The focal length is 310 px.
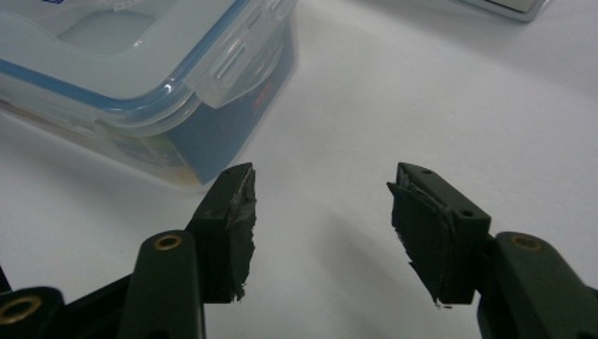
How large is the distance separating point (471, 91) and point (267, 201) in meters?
0.132

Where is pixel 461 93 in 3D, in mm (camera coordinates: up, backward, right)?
(44, -175, 94)

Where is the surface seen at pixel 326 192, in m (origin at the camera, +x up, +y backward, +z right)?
(-0.011, -0.155, 0.015)

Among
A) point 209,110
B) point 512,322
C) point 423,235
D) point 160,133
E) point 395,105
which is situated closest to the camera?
point 512,322

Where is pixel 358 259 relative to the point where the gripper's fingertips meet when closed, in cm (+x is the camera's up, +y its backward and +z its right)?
(-3.2, -2.6, 1.9)

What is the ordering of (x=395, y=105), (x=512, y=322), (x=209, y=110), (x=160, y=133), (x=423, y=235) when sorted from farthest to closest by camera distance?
(x=395, y=105)
(x=209, y=110)
(x=160, y=133)
(x=423, y=235)
(x=512, y=322)

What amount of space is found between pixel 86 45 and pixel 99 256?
167mm

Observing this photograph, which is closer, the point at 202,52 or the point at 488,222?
the point at 488,222

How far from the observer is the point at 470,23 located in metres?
0.202

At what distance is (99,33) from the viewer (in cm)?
23.3

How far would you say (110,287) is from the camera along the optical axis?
6.3 centimetres

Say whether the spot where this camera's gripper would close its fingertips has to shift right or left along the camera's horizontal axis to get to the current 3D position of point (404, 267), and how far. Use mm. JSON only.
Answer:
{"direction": "right", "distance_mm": 37}

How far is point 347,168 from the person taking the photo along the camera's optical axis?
160 mm

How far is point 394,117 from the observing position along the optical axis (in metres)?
0.172

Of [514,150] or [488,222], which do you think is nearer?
[488,222]

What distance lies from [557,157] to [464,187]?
50 mm

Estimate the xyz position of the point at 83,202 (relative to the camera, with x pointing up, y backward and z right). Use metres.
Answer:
(-0.017, -0.164, -0.115)

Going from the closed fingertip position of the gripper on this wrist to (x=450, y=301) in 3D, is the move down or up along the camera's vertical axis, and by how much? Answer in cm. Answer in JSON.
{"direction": "down", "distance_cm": 2.4}

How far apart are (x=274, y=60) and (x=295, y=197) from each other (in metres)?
0.068

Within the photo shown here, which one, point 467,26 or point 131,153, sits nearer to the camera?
point 131,153

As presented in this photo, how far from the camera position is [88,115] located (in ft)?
0.349

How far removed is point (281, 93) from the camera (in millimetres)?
188

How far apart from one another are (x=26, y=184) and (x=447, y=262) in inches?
8.42

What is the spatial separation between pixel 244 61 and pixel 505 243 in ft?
0.357

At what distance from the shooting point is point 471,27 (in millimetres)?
200

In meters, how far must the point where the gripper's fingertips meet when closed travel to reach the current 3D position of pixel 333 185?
0.045

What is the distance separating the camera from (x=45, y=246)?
154 millimetres
